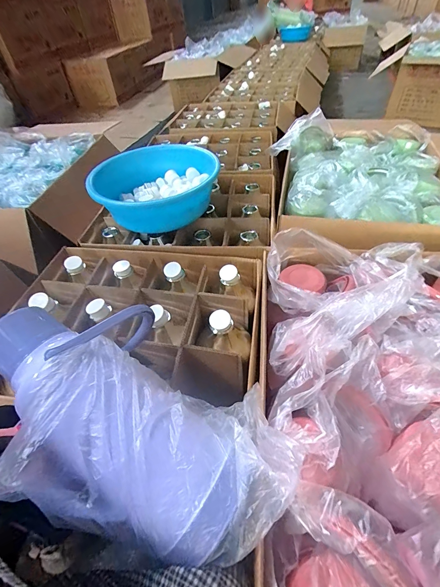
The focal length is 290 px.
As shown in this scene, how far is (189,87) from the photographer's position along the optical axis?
7.867 ft

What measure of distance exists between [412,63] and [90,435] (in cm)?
274.1

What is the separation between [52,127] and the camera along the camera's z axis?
1438 mm

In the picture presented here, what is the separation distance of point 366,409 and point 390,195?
0.63 meters

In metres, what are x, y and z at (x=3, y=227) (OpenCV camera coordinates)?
(-0.762, -0.233, 1.016)

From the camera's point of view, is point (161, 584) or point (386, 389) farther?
point (386, 389)

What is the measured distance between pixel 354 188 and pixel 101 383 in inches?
32.42

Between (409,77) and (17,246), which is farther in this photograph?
(409,77)

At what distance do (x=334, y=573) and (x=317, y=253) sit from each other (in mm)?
531

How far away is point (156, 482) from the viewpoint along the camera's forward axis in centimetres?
32.9

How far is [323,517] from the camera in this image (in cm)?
32.4

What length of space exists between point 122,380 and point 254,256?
502mm

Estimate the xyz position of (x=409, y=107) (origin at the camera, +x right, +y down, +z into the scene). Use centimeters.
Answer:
(140.7, -137.7, 213.8)

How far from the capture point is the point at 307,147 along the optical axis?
3.546 feet

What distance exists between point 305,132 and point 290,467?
1.16 meters

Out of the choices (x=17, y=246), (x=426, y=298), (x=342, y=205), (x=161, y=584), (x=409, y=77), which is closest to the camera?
(x=161, y=584)

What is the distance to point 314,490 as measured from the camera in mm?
338

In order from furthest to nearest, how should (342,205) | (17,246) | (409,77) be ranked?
1. (409,77)
2. (17,246)
3. (342,205)

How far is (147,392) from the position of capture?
15.10 inches

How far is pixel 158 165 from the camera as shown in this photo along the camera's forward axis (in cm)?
100.3

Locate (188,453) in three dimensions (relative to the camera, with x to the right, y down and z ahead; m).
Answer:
(-0.038, 0.192, 0.346)

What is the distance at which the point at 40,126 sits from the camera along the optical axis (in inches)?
56.45

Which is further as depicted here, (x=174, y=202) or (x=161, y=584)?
(x=174, y=202)
